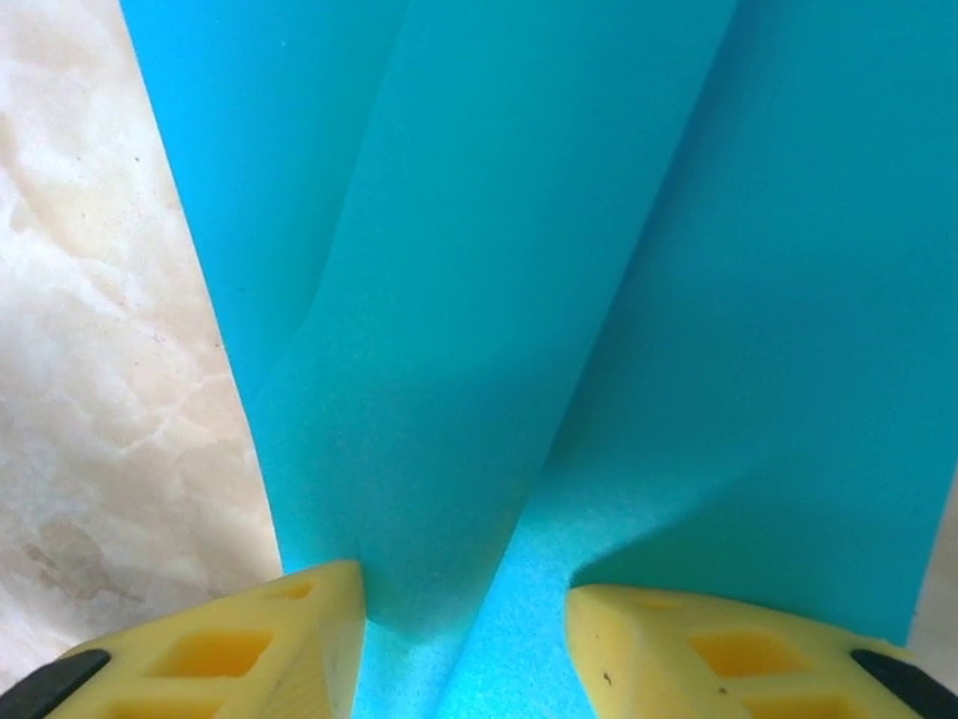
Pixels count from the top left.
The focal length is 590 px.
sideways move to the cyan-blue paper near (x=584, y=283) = 0.010 meters right
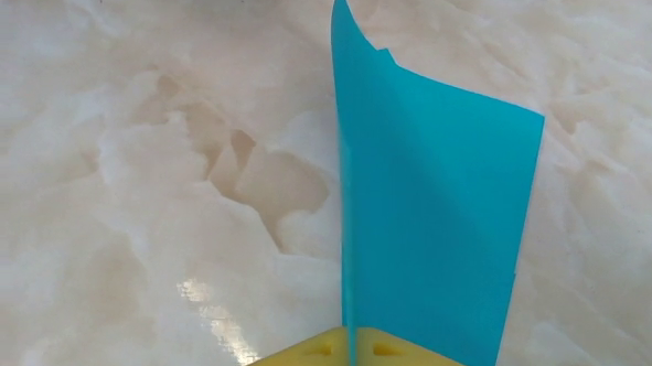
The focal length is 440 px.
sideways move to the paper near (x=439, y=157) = 0.029 meters right
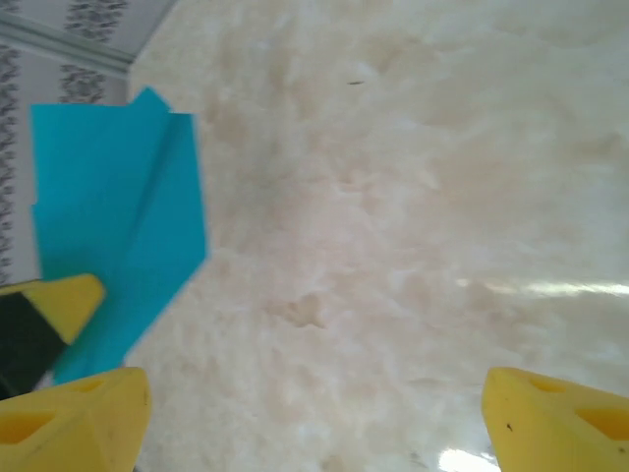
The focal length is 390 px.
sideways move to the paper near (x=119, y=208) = 0.111 meters left
